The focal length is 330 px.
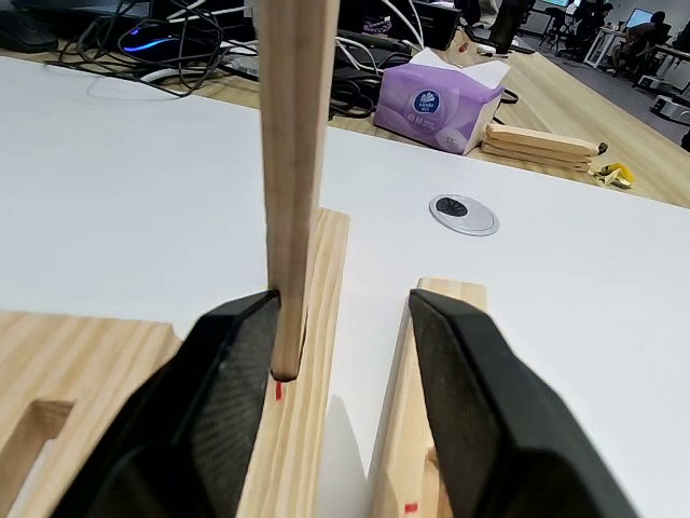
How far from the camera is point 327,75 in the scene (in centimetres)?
6.7

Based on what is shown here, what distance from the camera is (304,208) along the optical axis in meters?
0.08

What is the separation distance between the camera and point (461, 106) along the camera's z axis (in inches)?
14.11

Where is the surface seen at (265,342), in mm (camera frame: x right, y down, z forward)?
(-22, 18, 90)

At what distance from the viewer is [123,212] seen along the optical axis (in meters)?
0.21

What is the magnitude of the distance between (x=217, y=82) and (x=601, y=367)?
492mm

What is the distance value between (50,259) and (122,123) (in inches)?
7.04

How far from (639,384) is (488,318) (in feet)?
0.60

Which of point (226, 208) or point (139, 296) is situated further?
point (226, 208)

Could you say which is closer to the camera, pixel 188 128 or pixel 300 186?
pixel 300 186

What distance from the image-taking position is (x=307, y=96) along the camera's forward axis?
0.07m

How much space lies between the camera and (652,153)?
1.736 ft

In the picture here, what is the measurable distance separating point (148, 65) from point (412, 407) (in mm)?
488

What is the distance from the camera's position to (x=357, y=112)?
435 millimetres

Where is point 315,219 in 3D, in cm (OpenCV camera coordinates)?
(-0.9, -1.7, 9.4)

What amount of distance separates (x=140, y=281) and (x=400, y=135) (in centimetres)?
34.5

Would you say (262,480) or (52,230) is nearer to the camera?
(262,480)

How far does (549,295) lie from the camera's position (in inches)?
8.93

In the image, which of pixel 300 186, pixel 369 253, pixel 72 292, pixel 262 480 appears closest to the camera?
pixel 300 186

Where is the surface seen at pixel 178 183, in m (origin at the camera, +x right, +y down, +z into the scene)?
(-0.124, -0.069, 0.243)

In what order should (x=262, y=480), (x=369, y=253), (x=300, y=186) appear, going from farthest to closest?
1. (x=369, y=253)
2. (x=262, y=480)
3. (x=300, y=186)

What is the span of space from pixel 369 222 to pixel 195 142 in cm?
17.5

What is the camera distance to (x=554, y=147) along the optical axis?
40.0 cm
